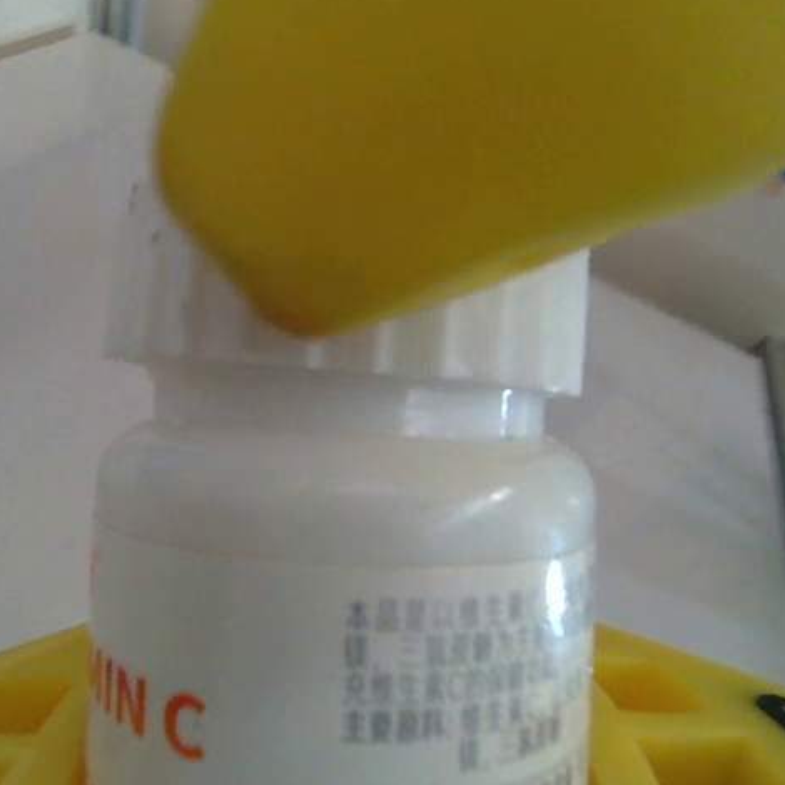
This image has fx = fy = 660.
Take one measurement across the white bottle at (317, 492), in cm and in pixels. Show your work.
Physical size ≈ 4.5 cm
Opposite edges: (98, 486), (591, 501)
Size in the image = √((591 - 98)² + (501 - 486)²) = 493 px
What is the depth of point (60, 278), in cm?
40.1
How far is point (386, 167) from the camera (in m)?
0.031
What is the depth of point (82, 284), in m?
0.402
